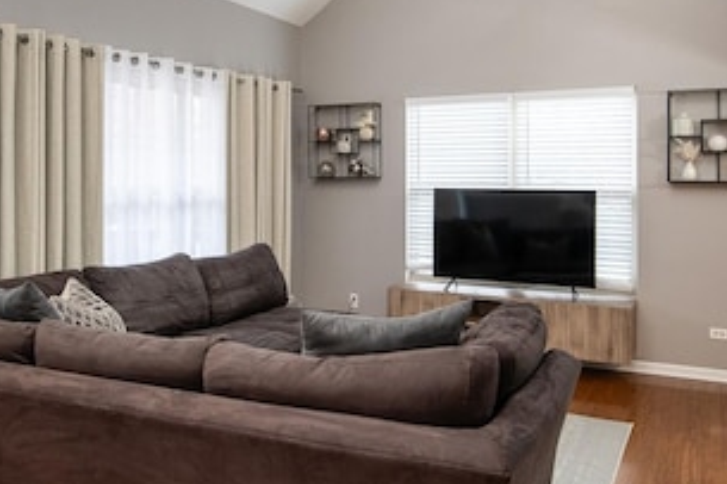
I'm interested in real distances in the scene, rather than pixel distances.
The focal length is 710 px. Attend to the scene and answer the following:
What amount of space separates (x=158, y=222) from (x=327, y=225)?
193 centimetres

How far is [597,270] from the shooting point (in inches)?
224

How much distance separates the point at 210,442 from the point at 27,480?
93 centimetres

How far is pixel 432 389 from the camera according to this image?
210 cm

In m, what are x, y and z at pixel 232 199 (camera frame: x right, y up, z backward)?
(-1.10, 0.38, -5.90)

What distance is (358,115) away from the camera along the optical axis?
6581 mm

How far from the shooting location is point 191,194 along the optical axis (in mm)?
5573

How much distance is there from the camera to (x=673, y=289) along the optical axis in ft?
17.9

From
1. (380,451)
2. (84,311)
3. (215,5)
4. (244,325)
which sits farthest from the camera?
(215,5)

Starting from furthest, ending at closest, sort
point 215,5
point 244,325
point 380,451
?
1. point 215,5
2. point 244,325
3. point 380,451

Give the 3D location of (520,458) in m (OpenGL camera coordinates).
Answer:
(0.43, -0.58, -1.99)

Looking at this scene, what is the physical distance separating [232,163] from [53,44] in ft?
6.18

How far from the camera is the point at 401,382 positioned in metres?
2.14

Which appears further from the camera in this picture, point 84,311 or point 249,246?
point 249,246

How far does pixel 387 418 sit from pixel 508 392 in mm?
443

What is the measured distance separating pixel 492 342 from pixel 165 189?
11.8ft

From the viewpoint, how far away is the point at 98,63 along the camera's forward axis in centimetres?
458

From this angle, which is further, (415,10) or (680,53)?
(415,10)

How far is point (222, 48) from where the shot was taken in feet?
19.1

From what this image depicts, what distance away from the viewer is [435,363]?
2131mm

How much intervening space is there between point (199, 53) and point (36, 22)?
4.89 ft

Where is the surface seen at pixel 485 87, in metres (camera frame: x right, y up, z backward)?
(1.04, 1.35, -5.96)

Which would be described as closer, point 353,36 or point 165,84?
point 165,84
